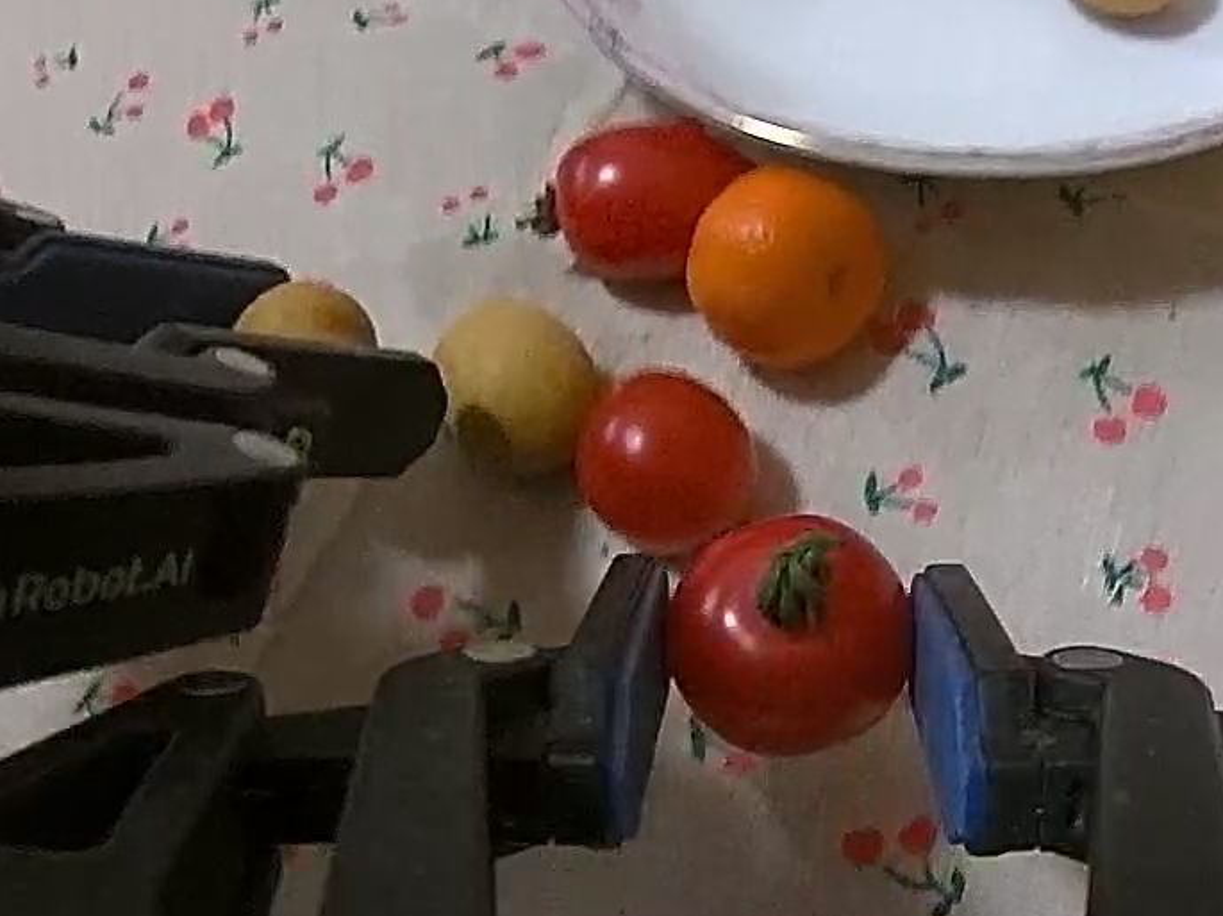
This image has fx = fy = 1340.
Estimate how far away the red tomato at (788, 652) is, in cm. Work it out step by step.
True span ≈ 2.5 cm
Opposite edges: (788, 515), (788, 756)
Span in the image = 756 - 515 = 241 px
Depth = focal length * true span / span in the image = 1340 * 2.5 / 241 = 13.9 cm
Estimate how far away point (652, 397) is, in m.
0.204
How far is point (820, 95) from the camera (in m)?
0.254
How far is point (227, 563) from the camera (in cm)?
11.7
